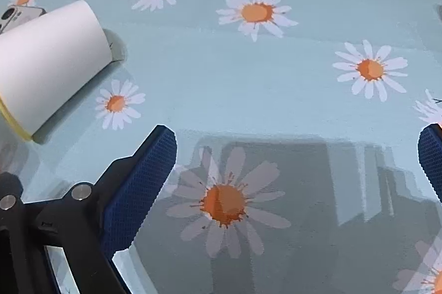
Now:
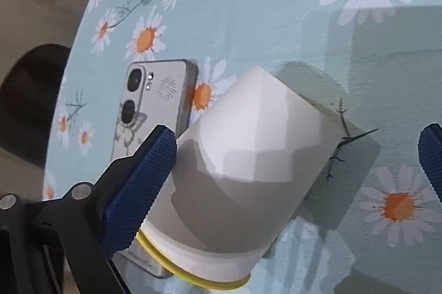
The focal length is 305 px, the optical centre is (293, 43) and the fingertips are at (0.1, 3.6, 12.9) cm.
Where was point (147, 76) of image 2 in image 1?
[16, 13]
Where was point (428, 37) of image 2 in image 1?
[173, 21]
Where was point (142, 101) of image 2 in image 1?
[6, 26]
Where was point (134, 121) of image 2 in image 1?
out of view
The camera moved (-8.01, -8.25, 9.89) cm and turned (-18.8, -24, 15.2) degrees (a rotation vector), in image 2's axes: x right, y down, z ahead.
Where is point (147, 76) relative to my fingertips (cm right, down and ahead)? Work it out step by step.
Match in image 1: (16, 13)
Lens distortion: too large to triangulate
Estimated depth ≈ 21.9 cm
Right of the camera ≈ -11.4 cm
Down from the camera ≈ 2.6 cm
From the fingertips = (right, down, depth) - fingertips = (-11.4, 2.6, 21.9) - (0.1, 3.6, 12.9) = (-11.5, -1.0, 9.0) cm
Is that point where the fingertips would close? no
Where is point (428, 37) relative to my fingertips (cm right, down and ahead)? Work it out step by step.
Match in image 1: (173, 21)
Lens distortion: too large to triangulate
Estimated depth ≈ 14.8 cm
Right of the camera ≈ 7.1 cm
Down from the camera ≈ -0.3 cm
From the fingertips = (right, down, depth) - fingertips = (7.1, -0.3, 14.8) - (0.1, 3.6, 12.9) = (7.0, -3.9, 1.9) cm
Is that point where the fingertips would close? no
